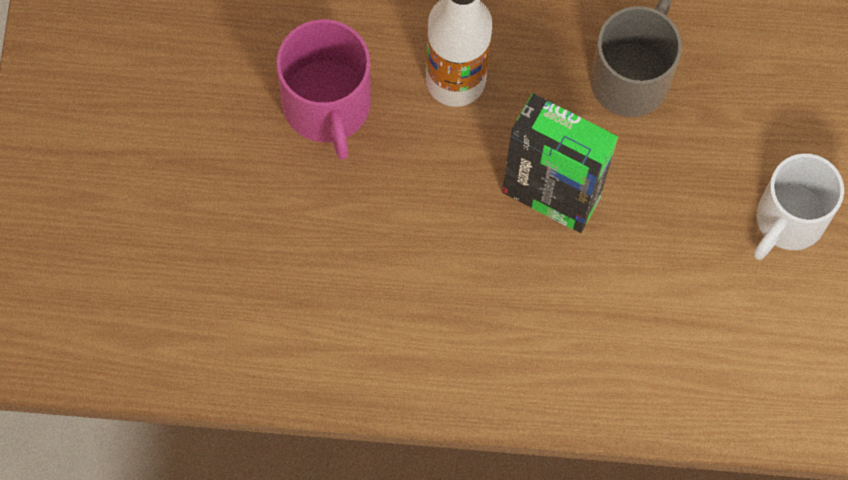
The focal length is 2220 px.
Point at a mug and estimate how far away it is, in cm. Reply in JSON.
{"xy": [635, 60], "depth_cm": 221.4}
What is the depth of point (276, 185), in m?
2.17
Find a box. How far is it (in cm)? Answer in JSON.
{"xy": [557, 162], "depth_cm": 202.0}
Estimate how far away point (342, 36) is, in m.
2.14
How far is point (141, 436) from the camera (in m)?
2.78
